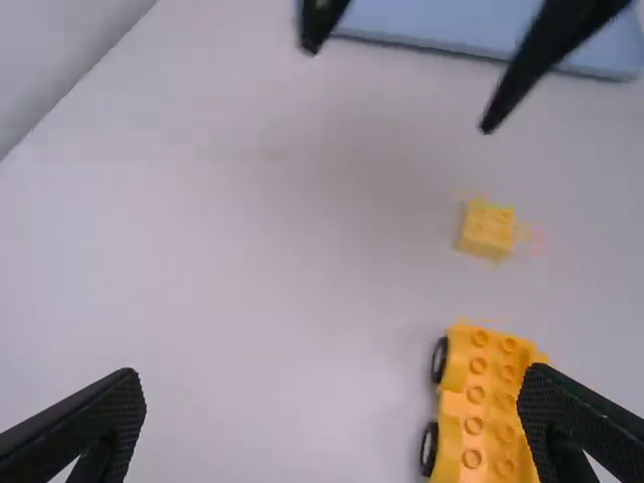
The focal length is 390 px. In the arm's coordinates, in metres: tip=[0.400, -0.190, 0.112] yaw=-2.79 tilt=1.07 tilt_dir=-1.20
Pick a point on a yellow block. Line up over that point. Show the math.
Yellow block: pixel (484, 448)
Where the gripper would land: (342, 460)
Offset right in the picture ≈ 0.073 m
Offset up in the picture ≈ 0.003 m
Picture right, in the arm's axes = (cos(yaw), sin(yaw)) = (cos(-2.79), sin(-2.79)) = (-0.939, -0.344)
Picture up, in the arm's axes = (-sin(yaw), cos(yaw)) = (0.344, -0.939)
Move = offset right * picture right + offset up * picture up = 0.073 * (-0.939, -0.344) + 0.003 * (0.344, -0.939) = (-0.068, -0.028) m
New position = tip + move = (0.400, -0.190) + (-0.068, -0.028) = (0.332, -0.218) m
Length of the move = sqrt((-0.068)^2 + (-0.028)^2) = 0.074 m
Already lined up (within 0.02 m)? 0.074 >= 0.02, so no
